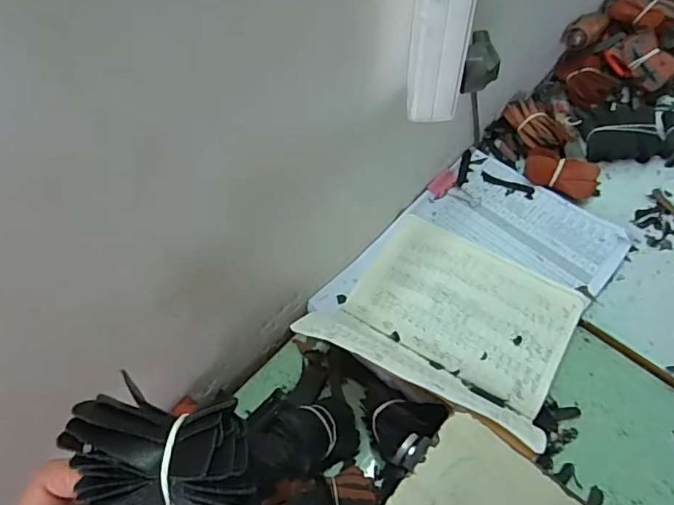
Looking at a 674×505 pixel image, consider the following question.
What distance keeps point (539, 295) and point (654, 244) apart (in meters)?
0.163

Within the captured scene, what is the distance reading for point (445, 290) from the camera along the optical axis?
55.7 cm

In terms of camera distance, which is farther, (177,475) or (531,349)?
(531,349)

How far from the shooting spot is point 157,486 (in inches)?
8.48

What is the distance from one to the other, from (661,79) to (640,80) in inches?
1.03

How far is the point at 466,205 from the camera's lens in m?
0.616

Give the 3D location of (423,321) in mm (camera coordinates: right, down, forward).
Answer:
(86, 67, 529)

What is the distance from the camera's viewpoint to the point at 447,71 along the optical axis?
0.363 meters

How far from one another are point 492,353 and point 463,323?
0.128 ft

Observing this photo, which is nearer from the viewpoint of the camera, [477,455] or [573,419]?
[477,455]

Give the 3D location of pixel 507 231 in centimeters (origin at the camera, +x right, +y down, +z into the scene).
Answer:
(19.3, -2.6, 60.0)

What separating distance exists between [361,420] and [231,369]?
13.6 cm

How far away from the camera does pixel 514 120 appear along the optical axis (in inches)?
26.45

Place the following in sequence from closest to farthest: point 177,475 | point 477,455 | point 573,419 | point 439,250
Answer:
point 177,475
point 477,455
point 573,419
point 439,250

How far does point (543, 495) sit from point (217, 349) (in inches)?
11.00

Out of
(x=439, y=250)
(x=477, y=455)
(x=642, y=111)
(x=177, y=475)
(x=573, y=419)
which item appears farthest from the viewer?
(x=642, y=111)

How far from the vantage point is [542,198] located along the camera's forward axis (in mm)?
620

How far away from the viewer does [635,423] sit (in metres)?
0.506

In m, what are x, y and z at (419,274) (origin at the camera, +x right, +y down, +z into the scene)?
(0.089, 0.021, 0.570)

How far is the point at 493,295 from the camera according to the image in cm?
55.2

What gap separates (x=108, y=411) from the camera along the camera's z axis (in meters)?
0.233

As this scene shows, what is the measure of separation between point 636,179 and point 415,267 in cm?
30.4

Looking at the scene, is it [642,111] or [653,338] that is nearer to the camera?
[653,338]
